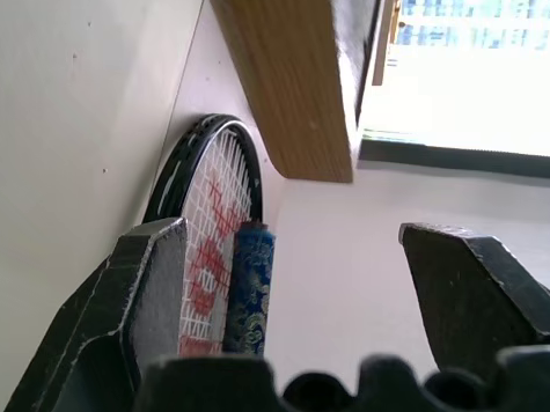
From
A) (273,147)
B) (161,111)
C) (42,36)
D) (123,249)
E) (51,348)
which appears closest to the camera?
(51,348)

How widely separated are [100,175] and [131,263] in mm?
159

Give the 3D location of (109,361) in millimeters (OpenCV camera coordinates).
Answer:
(-23, 22, 62)

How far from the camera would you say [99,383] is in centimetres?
6.1

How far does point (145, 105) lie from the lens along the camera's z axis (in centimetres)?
25.8

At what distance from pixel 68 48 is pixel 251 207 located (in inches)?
7.19

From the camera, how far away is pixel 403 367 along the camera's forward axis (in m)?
0.061

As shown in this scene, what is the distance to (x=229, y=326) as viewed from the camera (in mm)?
308

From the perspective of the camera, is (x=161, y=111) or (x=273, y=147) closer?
(x=273, y=147)

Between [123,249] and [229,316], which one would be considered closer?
[123,249]

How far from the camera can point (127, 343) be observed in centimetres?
6.3

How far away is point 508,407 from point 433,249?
4.2 centimetres

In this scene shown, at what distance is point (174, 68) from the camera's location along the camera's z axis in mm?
290

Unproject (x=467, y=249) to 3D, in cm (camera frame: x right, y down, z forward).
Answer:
(3.3, 0.7, 7.8)

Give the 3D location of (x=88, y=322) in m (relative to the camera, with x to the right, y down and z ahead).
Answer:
(-0.026, 0.016, 0.062)

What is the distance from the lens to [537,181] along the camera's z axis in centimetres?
84.3

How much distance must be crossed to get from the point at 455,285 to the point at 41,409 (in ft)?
0.224

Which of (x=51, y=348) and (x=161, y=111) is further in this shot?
(x=161, y=111)

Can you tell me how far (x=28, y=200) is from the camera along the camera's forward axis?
17.2 cm

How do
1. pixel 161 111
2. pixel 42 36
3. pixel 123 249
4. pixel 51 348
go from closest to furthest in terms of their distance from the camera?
pixel 51 348, pixel 123 249, pixel 42 36, pixel 161 111

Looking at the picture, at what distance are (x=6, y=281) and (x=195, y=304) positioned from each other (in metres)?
0.132

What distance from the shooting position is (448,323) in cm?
8.4
